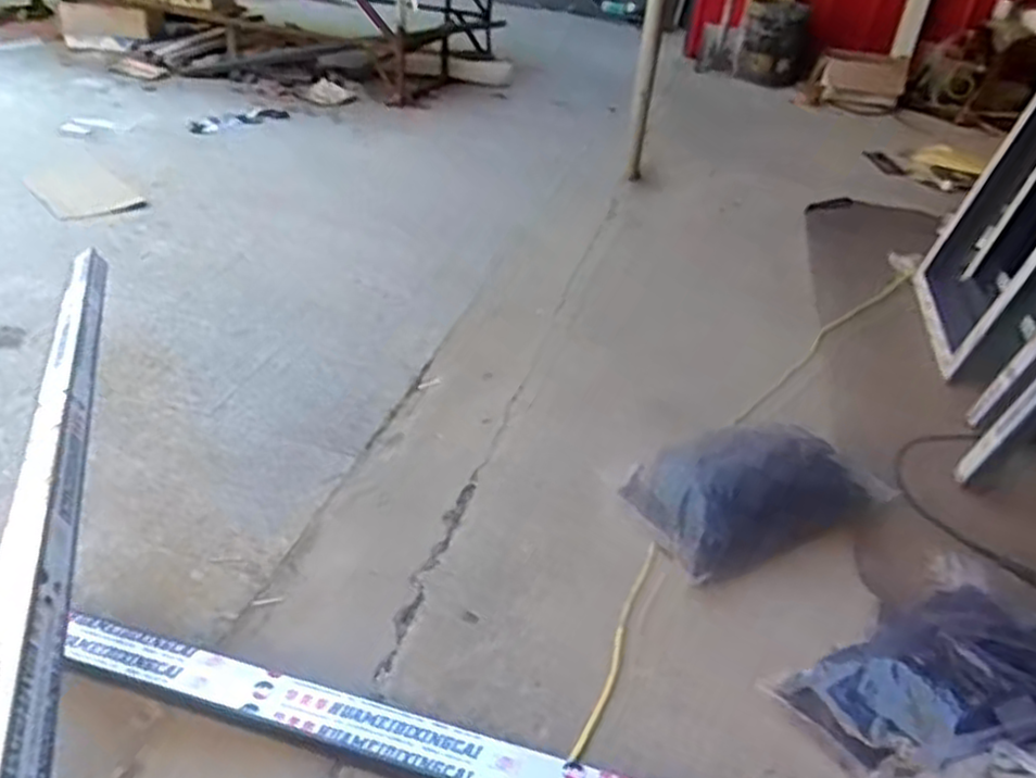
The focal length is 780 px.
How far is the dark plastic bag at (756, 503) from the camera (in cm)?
116.9
